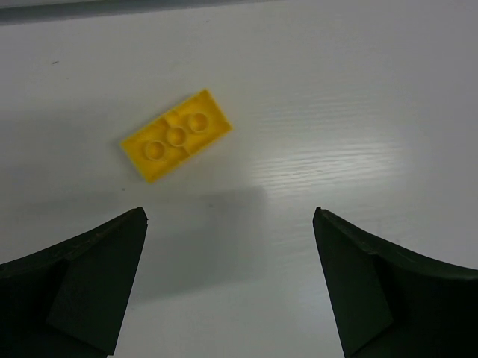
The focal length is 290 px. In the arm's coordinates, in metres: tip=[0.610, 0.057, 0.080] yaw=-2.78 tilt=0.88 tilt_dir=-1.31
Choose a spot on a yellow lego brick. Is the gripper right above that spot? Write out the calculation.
Yellow lego brick: at (177, 136)
Spot straight below the gripper: (222, 206)
Offset right in the image ≈ -0.029 m
Offset up in the image ≈ 0.046 m
Image right, in the arm's axes = (cos(yaw), sin(yaw)) = (cos(-2.78), sin(-2.78)) = (-0.935, -0.354)
Image up, in the arm's axes = (-sin(yaw), cos(yaw)) = (0.354, -0.935)
Move = offset right × image right + offset up × image up = -0.029 × (-0.935, -0.354) + 0.046 × (0.354, -0.935) = (0.043, -0.033) m
New position = tip + move = (0.610, 0.057) + (0.043, -0.033) = (0.653, 0.024) m
Length of the move = √(0.043² + (-0.033)²) = 0.054 m
Lined up (within 0.02 m)? 0.054 ≥ 0.02, so no
